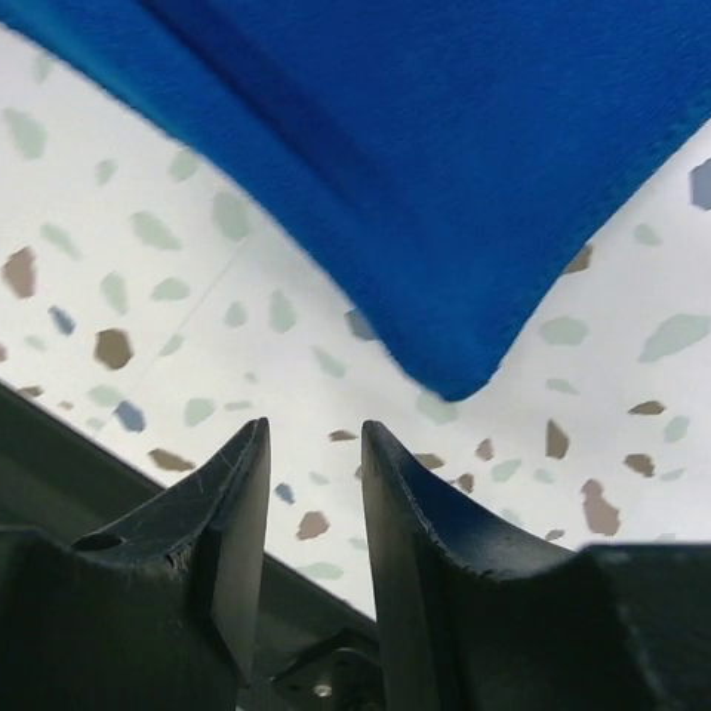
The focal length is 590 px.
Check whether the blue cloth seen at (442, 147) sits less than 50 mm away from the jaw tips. no
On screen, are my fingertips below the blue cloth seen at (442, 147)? yes
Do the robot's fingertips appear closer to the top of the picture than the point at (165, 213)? no
